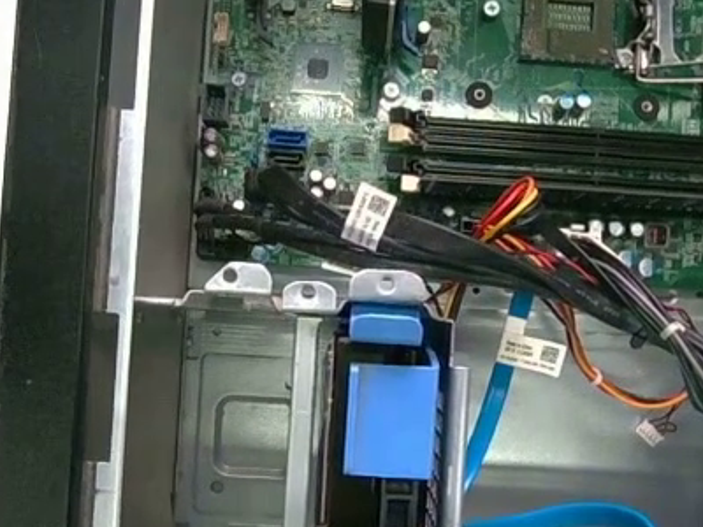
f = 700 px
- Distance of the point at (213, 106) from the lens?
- about 30.2 cm
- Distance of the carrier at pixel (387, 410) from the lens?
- about 16.1 cm
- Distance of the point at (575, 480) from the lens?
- about 31.3 cm
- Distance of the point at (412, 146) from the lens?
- about 29.7 cm
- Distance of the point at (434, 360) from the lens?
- about 16.6 cm
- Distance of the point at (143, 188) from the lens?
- about 15.7 cm
